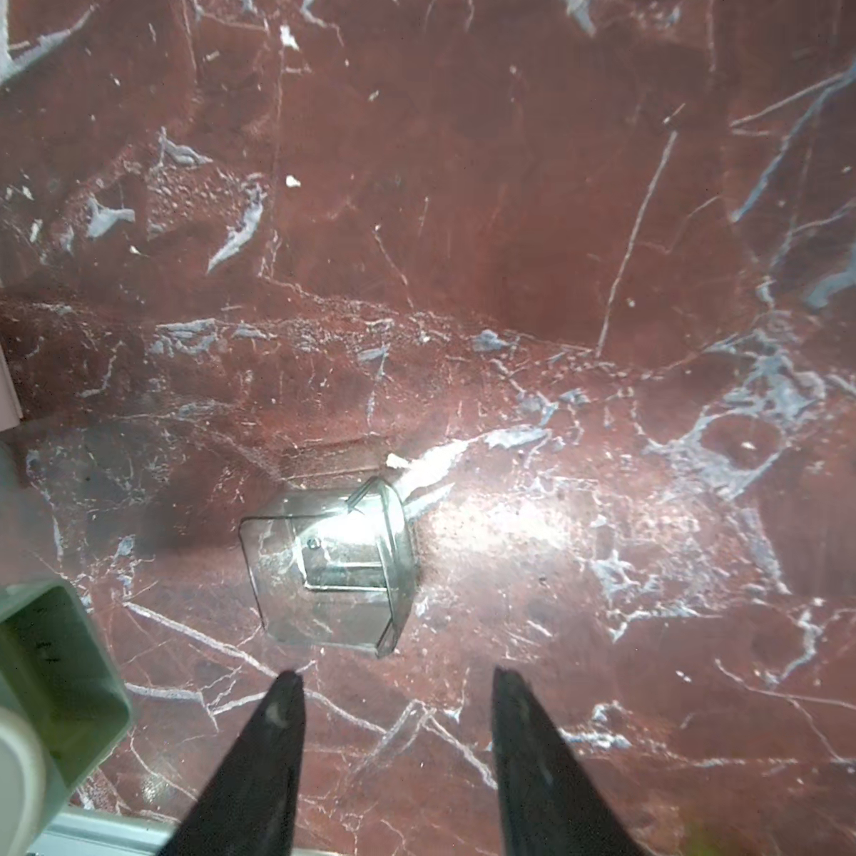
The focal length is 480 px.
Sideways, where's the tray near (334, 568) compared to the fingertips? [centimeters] left by 2.7 cm
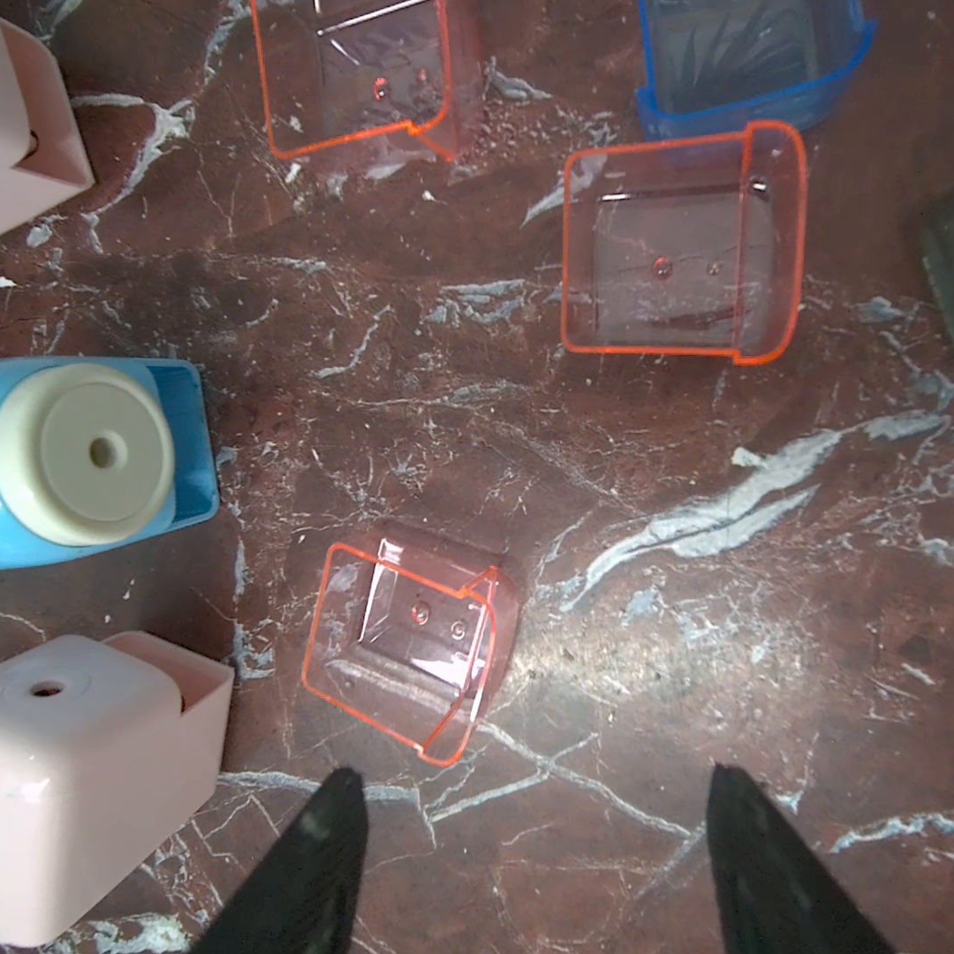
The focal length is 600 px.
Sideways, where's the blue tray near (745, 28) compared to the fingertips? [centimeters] right by 6.0 cm
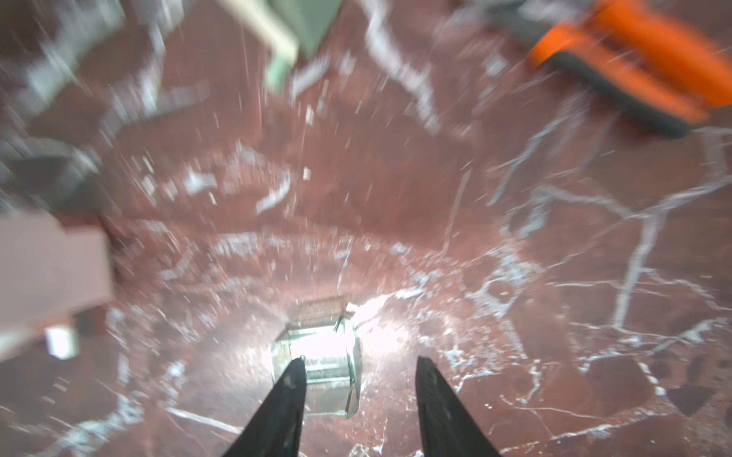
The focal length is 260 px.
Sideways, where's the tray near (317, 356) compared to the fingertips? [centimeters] left by 3.5 cm
